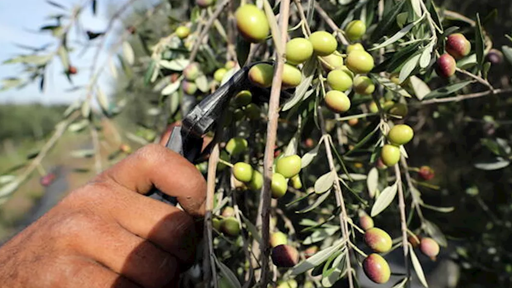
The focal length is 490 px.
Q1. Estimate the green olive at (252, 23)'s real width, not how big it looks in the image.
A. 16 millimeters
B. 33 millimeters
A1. A. 16 millimeters

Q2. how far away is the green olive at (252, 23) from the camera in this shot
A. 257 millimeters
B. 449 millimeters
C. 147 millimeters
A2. A. 257 millimeters

